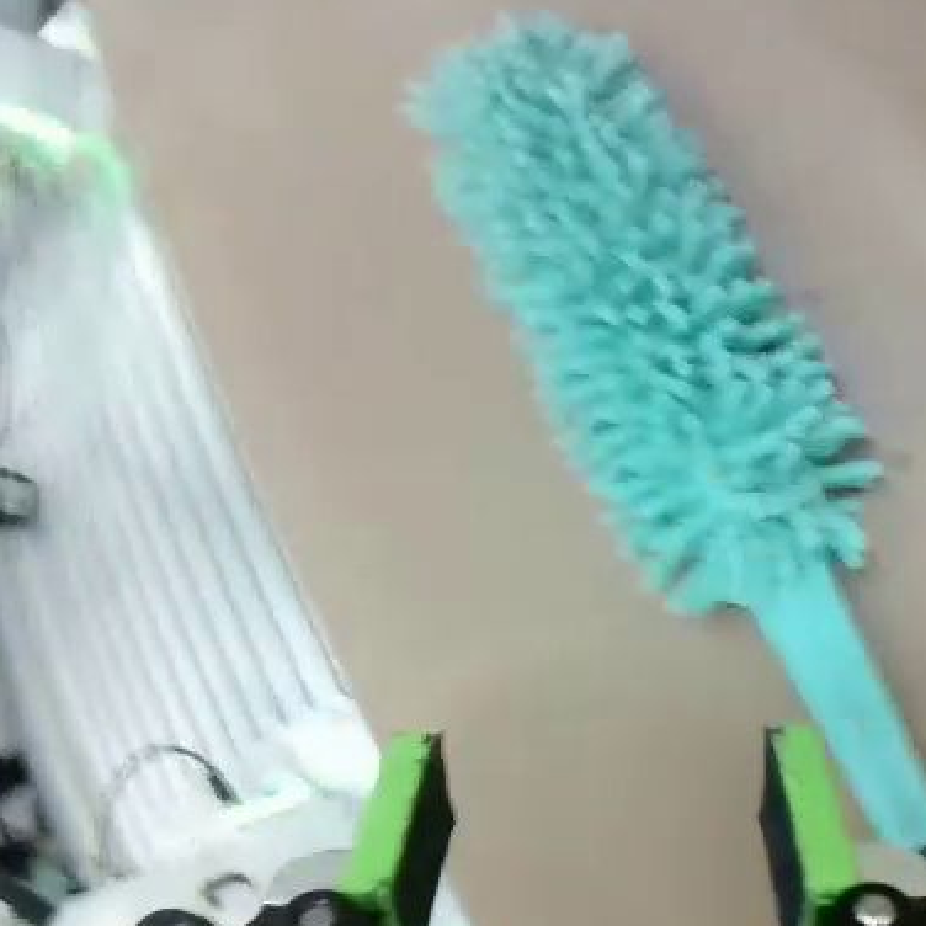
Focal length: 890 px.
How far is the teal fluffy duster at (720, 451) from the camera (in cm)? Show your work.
True span ~ 11.1 cm
Opposite edges: (612, 517), (833, 384)
Span in the image = sqrt((833 - 612)**2 + (517 - 384)**2) = 258 px
Distance from the camera = focal length * true span / span in the image = 890 * 11.1 / 258 = 38.3 cm
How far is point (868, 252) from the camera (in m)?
0.36
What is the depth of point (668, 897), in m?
0.38
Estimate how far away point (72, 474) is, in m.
0.72
